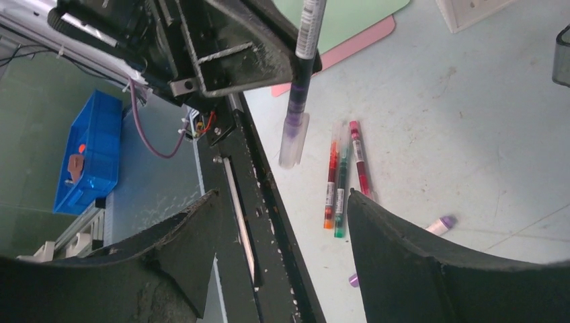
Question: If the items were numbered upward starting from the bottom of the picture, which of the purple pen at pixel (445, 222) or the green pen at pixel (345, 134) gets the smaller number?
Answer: the purple pen

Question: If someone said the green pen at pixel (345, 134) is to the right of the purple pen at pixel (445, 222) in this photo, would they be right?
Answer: no

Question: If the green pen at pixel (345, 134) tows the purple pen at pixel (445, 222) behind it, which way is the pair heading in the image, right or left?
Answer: left

